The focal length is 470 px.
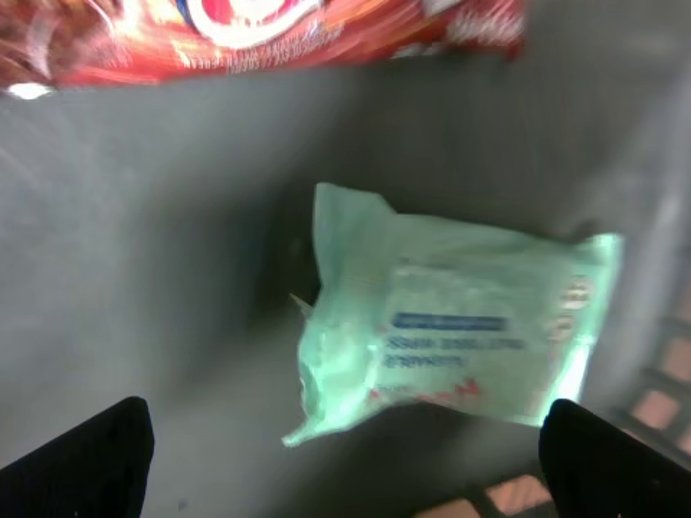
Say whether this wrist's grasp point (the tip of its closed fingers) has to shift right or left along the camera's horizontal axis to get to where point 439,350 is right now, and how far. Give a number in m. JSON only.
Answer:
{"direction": "right", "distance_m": 0.033}

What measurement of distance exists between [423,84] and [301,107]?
4.2 cm

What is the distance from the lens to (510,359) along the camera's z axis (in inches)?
6.72

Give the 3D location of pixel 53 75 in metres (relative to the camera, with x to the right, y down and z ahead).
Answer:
(-0.068, -0.043, 0.108)

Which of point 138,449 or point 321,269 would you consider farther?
point 321,269

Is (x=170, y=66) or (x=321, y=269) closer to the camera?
(x=170, y=66)

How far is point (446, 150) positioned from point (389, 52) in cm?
4.0

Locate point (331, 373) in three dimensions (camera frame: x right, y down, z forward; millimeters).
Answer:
(-4, 36, 146)

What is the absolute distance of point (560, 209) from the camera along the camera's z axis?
0.19m

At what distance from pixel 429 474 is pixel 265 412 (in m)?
0.09

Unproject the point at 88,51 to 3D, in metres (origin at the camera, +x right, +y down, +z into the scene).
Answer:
(-0.059, -0.048, 0.106)

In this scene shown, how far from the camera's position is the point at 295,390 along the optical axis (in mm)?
167

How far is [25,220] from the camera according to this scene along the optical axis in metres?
0.12

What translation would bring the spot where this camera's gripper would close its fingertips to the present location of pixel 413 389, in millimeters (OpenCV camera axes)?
(24, 10, 61)

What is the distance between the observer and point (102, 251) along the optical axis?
0.421 feet

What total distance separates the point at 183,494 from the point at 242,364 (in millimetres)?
52

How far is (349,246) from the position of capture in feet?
0.49

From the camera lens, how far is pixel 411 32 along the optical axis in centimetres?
13.4

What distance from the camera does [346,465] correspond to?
0.608 feet

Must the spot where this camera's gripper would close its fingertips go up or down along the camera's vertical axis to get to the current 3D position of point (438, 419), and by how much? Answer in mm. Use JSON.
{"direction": "down", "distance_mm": 33}

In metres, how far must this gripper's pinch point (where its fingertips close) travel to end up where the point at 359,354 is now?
0.05

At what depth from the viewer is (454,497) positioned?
205 millimetres

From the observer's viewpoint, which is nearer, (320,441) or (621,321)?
(320,441)

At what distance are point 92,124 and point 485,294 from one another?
5.07 inches

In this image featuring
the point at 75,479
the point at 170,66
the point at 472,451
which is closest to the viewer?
the point at 75,479

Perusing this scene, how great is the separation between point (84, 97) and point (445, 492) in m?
0.20

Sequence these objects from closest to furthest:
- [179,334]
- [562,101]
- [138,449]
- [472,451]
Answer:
1. [138,449]
2. [179,334]
3. [562,101]
4. [472,451]
